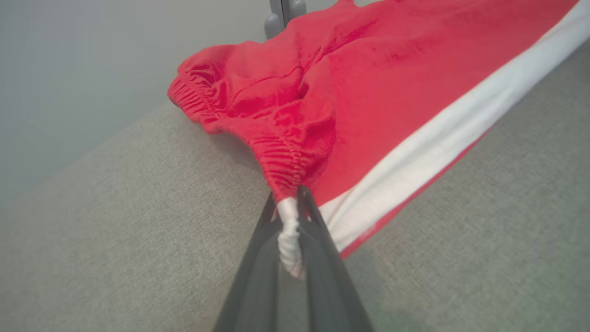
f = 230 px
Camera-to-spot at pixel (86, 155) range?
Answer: 18.7 cm.
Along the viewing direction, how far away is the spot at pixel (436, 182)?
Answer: 14.0 cm.
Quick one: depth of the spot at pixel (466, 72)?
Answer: 16.1 cm.
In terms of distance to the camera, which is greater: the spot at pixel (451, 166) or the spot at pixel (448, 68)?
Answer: The spot at pixel (448, 68).
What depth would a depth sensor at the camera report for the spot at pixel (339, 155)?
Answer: 13.9 cm.
